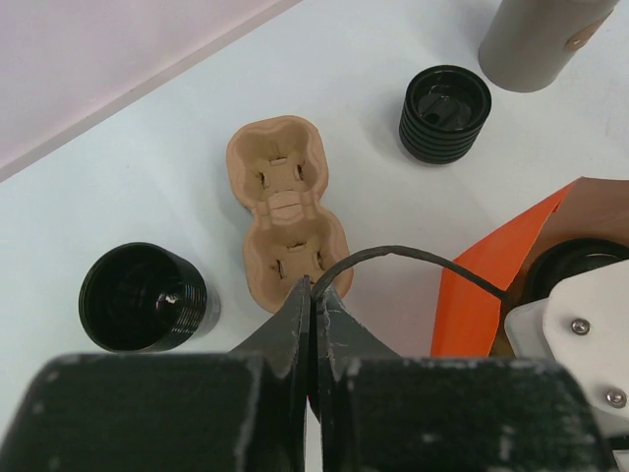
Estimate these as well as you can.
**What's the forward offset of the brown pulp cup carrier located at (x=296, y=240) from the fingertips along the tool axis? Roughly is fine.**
About 7 in, forward only.

